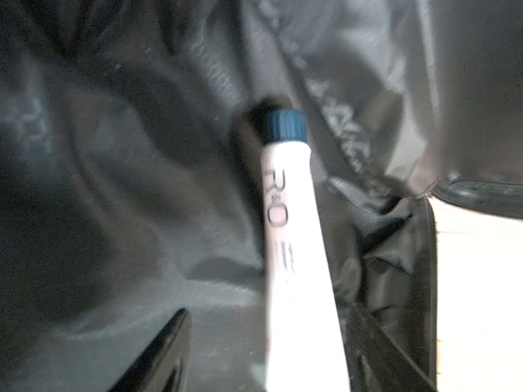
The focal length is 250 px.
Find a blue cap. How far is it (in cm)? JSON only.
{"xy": [284, 121], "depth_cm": 14.0}
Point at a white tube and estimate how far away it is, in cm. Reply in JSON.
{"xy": [289, 210], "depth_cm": 13.2}
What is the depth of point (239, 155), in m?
0.161
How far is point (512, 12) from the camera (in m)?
0.116
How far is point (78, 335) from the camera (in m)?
0.096
